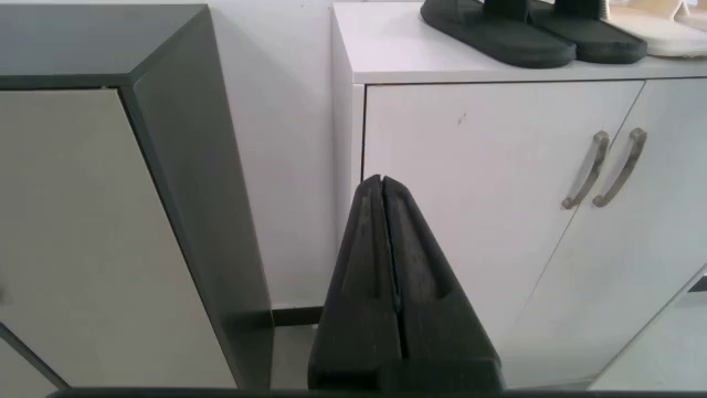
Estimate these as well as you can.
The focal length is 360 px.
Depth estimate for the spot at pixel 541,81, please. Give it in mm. 331 mm or so.
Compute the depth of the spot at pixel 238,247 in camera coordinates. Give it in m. I'd estimate 0.623 m.
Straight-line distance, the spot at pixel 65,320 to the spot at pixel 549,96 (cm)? My estimate is 61.5 cm.
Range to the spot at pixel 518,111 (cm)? Its depth is about 34.6 cm.
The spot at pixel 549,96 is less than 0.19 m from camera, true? No
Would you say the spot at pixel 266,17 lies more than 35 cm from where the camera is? Yes
